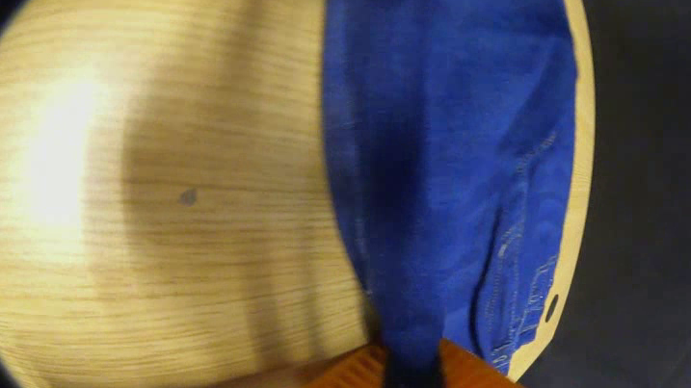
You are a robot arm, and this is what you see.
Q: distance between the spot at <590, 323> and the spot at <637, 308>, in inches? 3.8
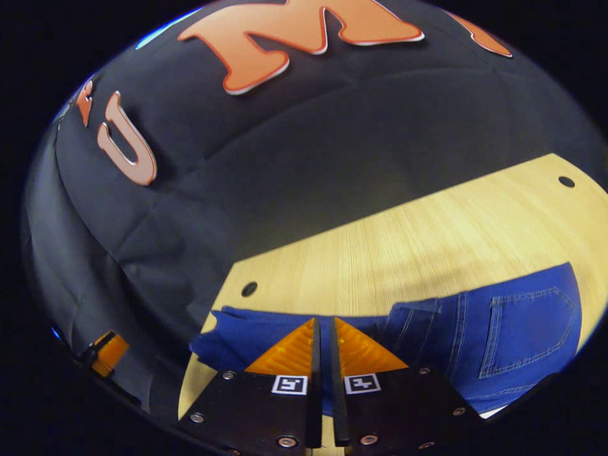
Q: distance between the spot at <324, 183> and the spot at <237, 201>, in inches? 8.4
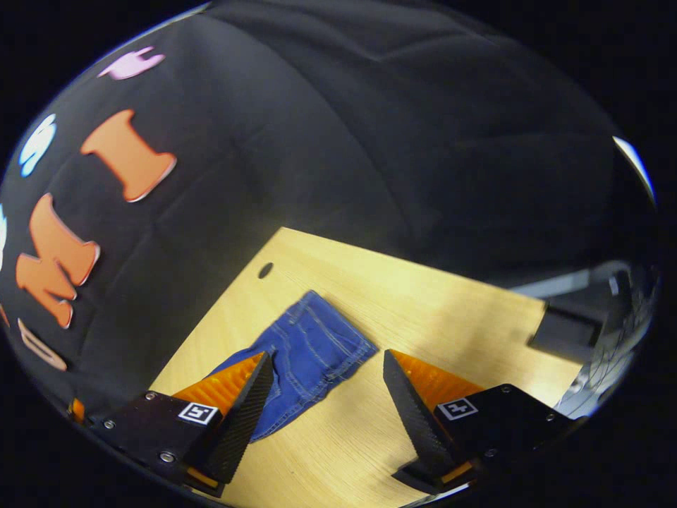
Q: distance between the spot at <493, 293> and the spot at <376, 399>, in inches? 6.8
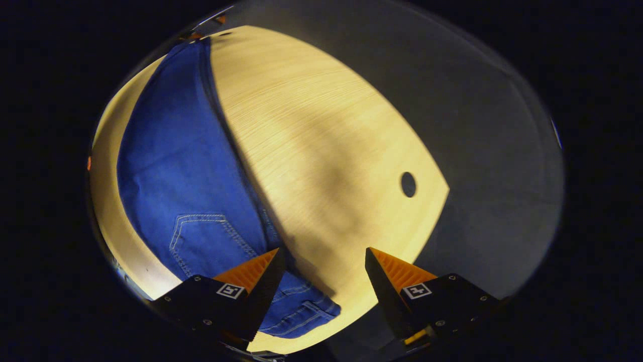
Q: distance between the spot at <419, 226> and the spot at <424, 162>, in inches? 6.7
